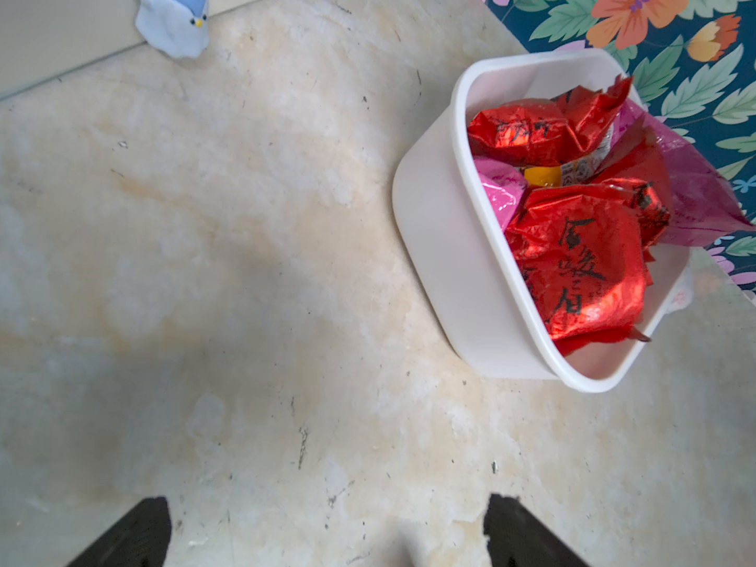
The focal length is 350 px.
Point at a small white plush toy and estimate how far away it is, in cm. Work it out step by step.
Pixel: (171, 22)
Edge pixels: (137, 29), (207, 29)
Apparent size = 207 - 137 = 70 px
Physical size ≈ 2.8 cm
Depth = focal length × physical size / apparent size = 350 × 2.8 / 70 = 14.0 cm
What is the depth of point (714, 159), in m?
0.424
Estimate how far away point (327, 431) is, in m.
0.167
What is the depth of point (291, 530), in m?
0.151
